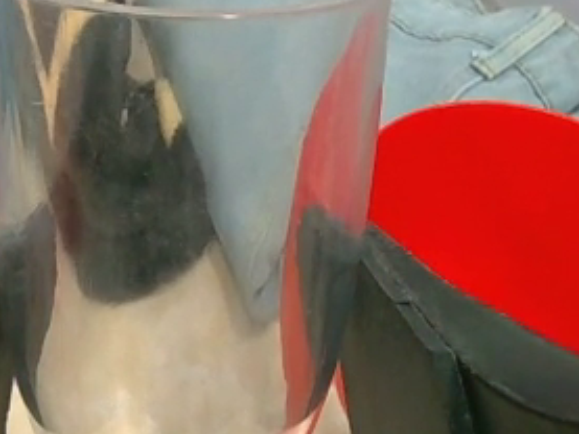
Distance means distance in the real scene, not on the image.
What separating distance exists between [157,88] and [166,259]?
0.87 inches

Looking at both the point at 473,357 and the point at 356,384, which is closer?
the point at 473,357

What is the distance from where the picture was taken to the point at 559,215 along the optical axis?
21.7cm

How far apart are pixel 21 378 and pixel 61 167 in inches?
1.56

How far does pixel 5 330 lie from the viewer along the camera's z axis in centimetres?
11.8

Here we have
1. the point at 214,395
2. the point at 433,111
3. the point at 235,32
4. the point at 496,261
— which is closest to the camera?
the point at 235,32

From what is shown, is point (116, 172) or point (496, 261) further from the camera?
point (496, 261)

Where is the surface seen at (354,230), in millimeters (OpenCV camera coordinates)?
(8, 2, 112)

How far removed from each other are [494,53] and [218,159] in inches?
13.55

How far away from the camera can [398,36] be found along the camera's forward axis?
1.517 feet

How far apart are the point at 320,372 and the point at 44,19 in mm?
65

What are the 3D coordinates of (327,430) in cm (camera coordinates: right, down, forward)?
(1.4, 8.2, 33.2)

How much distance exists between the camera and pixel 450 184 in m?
0.221

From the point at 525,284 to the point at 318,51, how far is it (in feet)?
0.506

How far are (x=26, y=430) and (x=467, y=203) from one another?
195 mm

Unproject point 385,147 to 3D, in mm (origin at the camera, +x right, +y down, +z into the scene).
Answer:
(23, -18, 205)

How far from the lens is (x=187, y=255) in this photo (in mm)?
96

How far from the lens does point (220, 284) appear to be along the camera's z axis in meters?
0.100

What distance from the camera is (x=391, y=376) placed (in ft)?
0.360

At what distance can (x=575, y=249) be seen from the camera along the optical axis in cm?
21.5

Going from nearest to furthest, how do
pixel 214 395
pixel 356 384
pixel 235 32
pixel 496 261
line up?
pixel 235 32, pixel 214 395, pixel 356 384, pixel 496 261

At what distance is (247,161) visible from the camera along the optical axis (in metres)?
0.092

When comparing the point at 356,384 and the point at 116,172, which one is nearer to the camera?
the point at 116,172
